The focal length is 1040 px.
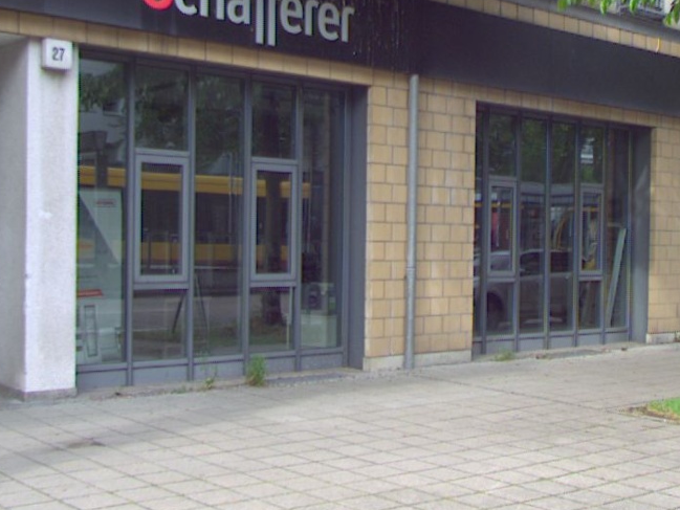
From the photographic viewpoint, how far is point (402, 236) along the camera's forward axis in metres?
11.4

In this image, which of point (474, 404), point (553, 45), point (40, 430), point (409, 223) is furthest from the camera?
point (553, 45)

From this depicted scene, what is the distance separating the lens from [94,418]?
8.06 metres

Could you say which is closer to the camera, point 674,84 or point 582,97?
point 582,97

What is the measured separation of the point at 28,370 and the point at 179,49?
10.1 ft

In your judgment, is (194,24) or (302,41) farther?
(302,41)

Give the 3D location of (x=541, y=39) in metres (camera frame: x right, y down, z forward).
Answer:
(2.44, -2.52, 12.61)

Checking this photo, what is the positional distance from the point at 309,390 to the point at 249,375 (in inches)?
27.1

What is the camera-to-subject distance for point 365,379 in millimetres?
10390

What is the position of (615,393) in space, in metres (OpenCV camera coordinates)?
(2.62, 1.26, 9.82)

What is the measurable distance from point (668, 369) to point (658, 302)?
120 inches

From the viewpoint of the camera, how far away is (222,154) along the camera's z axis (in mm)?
19982

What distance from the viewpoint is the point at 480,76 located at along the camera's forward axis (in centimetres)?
1199

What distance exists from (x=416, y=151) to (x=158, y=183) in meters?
8.82

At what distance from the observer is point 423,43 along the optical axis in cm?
1134

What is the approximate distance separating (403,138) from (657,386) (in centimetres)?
367

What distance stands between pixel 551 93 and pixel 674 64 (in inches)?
98.6

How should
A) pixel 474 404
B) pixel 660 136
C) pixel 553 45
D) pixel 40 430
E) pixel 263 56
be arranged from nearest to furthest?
1. pixel 40 430
2. pixel 474 404
3. pixel 263 56
4. pixel 553 45
5. pixel 660 136

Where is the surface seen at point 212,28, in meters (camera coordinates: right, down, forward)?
(-1.17, -2.00, 9.60)

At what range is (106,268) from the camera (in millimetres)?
10960

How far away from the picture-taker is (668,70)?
14.3 m

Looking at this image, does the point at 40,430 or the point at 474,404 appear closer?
the point at 40,430

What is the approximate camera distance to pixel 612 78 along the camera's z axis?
13507 millimetres
